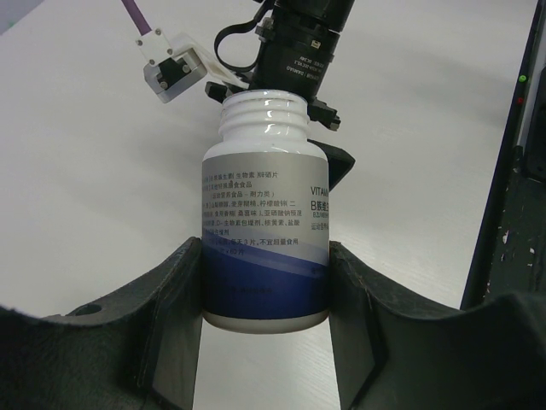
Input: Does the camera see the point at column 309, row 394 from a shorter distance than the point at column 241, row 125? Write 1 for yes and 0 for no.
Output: 0
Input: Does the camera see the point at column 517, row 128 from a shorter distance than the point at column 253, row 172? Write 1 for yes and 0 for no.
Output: 0
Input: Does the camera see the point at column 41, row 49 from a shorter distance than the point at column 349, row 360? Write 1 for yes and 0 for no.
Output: 0
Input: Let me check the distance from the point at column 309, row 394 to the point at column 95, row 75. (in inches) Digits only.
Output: 18.6
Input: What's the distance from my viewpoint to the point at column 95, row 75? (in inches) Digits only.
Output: 18.0
